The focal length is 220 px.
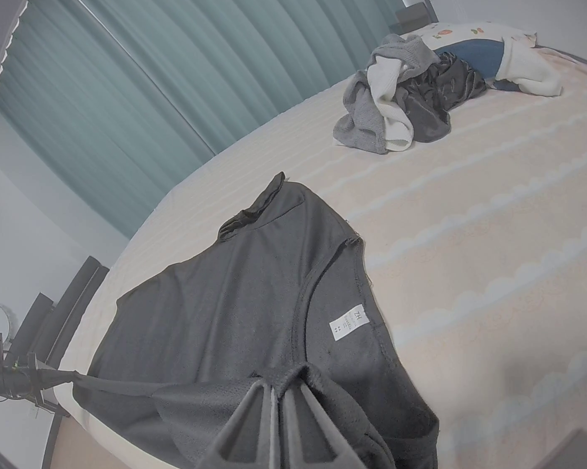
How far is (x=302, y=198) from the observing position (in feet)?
1.066

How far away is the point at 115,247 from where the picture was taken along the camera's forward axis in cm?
200.9

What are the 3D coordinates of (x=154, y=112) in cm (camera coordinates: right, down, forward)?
(-101.7, -96.4, 135.8)

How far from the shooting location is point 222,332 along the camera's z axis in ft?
0.707

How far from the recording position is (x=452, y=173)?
0.732 ft

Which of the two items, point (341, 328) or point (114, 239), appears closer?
point (341, 328)

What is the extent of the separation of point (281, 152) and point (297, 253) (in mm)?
429

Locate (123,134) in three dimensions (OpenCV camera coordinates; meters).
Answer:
(-1.378, -0.889, 1.431)

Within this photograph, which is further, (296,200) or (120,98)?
(120,98)

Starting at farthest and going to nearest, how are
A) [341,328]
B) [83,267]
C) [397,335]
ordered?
[83,267] > [341,328] > [397,335]

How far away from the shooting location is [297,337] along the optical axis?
17.3 cm

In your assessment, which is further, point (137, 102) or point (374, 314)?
point (137, 102)

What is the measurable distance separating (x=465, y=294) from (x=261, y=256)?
0.738 ft

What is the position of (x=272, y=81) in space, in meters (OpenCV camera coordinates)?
(-0.118, -1.009, 1.289)

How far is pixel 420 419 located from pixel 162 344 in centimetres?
31.7

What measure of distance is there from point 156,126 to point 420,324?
1954 mm

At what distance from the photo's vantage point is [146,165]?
163.3cm

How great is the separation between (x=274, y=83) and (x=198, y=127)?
635mm

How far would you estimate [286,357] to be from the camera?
0.531 ft

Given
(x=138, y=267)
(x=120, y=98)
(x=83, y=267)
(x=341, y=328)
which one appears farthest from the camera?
(x=83, y=267)

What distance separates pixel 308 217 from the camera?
0.278 m

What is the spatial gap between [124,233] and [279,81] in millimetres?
2306

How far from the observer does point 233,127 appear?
1.488 m
